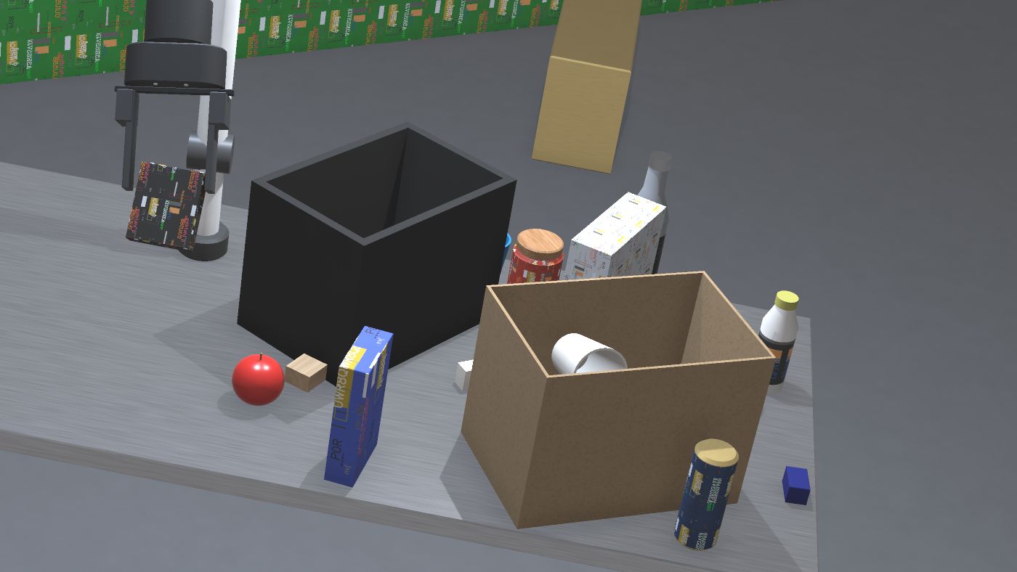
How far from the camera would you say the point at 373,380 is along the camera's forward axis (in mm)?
2365

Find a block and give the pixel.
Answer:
[305,372]

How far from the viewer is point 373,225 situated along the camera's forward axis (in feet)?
9.217

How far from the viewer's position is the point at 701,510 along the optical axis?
7.808 ft

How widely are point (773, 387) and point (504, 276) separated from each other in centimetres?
43.0

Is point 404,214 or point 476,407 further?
point 404,214

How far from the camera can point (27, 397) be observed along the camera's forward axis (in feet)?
8.104

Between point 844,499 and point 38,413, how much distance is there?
2.067 m

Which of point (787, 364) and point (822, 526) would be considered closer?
point (787, 364)

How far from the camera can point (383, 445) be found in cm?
250.0

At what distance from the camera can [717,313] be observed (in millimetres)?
2520

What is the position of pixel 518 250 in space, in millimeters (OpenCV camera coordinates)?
(13, -48, 2738)

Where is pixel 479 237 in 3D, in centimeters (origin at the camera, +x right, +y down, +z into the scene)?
(-3.9, -6.5, 267.7)

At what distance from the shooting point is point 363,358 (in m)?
2.357

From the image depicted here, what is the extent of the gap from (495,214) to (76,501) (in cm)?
135.6

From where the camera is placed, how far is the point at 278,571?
3599 millimetres

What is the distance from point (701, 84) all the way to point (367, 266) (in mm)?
3331

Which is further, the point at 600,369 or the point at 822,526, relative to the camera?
the point at 822,526
